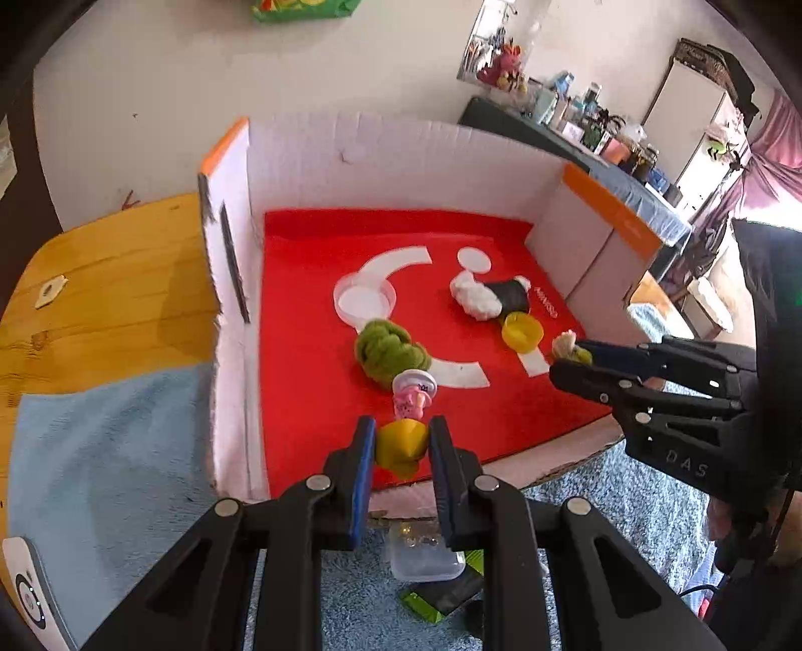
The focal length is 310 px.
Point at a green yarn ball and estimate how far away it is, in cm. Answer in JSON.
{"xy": [385, 351], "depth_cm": 16.0}
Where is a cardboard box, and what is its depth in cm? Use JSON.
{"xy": [591, 245], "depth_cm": 22.4}
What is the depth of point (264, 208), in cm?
20.3
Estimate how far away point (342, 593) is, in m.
0.111
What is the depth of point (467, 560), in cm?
12.4
